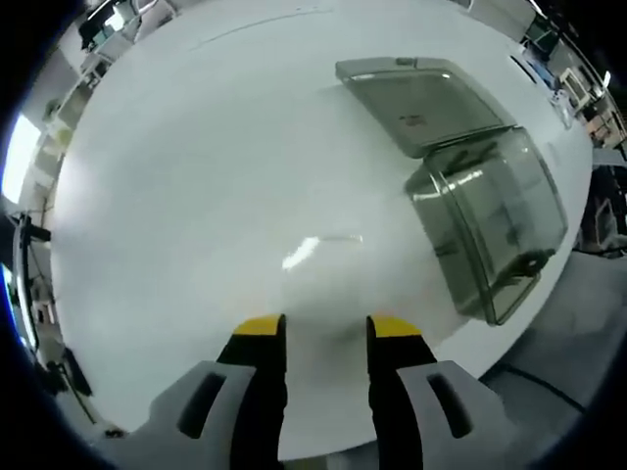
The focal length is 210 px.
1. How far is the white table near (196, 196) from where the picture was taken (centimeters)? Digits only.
14.5
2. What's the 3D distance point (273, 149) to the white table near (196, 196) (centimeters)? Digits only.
7.3
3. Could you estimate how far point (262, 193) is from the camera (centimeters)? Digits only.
14.5
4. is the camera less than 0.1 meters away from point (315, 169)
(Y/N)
N
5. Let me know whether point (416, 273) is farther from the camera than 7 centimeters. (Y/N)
Y
